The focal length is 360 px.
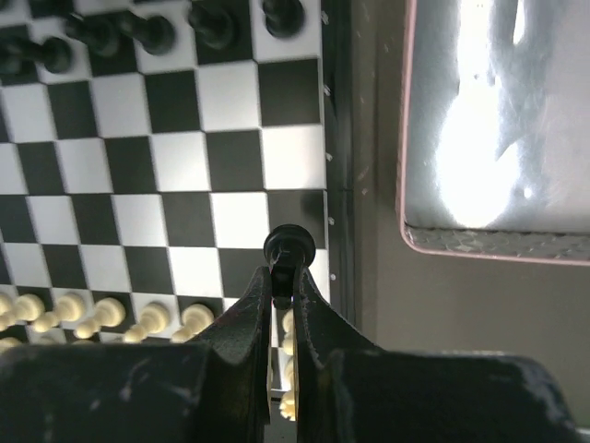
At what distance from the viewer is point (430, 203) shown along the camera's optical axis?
21.4 centimetres

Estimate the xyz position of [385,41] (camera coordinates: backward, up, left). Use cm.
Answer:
(-19.9, 10.1, -5.0)

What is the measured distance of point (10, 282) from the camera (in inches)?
11.10

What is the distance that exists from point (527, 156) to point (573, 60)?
0.050 m

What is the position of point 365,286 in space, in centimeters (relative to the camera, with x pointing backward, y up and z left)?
(-23.8, -4.1, -4.7)

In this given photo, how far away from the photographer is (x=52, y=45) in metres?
0.211

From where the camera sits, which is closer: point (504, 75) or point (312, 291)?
point (312, 291)

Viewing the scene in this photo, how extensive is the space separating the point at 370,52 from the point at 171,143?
12.8 centimetres

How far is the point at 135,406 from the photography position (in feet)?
0.101

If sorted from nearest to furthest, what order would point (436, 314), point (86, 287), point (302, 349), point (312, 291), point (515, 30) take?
point (302, 349) → point (312, 291) → point (515, 30) → point (436, 314) → point (86, 287)

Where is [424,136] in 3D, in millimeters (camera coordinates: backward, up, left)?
(-205, 50, -74)

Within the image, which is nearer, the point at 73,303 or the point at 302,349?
the point at 302,349

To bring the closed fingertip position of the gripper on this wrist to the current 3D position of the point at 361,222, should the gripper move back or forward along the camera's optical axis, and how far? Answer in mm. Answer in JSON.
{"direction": "forward", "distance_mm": 78}

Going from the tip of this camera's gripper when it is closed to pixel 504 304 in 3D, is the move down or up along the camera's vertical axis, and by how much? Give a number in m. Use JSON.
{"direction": "down", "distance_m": 0.029}

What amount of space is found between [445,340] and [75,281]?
267 millimetres

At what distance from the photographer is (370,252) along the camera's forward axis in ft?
0.760

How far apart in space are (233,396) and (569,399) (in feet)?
0.910

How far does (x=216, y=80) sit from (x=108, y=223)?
124 mm

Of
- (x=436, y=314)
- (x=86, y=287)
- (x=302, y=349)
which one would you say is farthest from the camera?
(x=86, y=287)

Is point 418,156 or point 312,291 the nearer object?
point 312,291

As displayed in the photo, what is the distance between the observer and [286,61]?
0.193 meters

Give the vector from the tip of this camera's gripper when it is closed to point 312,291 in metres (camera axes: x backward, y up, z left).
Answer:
(0.036, -0.001, -0.009)

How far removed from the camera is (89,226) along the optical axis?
250mm

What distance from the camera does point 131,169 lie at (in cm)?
23.1

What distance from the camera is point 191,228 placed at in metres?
0.233

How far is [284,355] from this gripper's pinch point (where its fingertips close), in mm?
55

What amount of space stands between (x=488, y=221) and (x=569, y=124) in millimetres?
64
